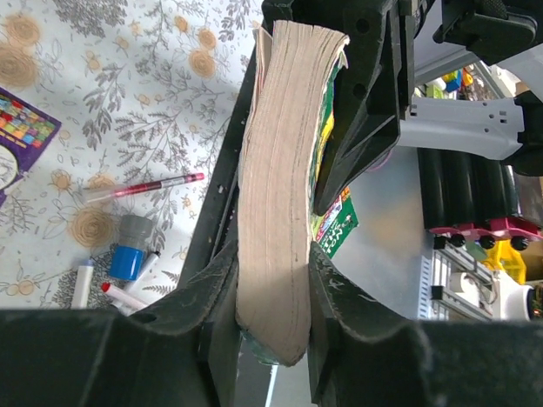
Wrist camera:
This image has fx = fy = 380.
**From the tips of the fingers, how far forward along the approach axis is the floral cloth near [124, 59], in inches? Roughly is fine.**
13

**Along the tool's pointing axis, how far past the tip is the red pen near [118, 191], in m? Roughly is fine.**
0.18

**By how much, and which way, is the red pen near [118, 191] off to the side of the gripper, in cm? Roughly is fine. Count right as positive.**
-17

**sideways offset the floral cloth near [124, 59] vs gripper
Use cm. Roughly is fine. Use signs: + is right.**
-18

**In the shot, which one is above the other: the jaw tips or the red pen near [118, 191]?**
the red pen near [118, 191]

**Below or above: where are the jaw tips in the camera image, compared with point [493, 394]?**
above

